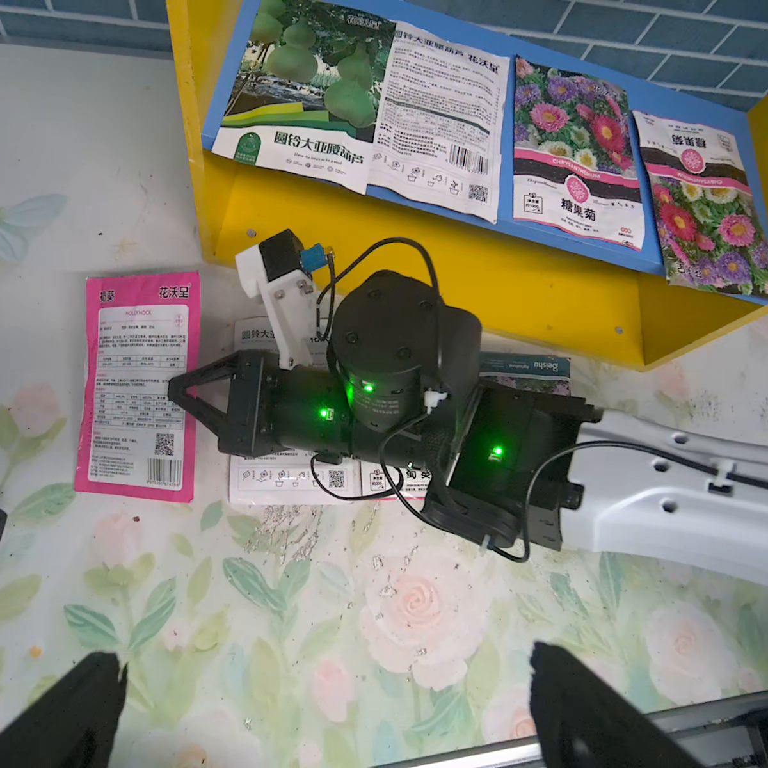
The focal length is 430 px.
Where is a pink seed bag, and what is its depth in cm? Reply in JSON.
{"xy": [136, 372], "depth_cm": 38.2}
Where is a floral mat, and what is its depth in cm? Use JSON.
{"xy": [322, 599], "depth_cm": 37.4}
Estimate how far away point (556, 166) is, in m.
0.36
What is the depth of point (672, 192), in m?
0.37
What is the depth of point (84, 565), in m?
0.35
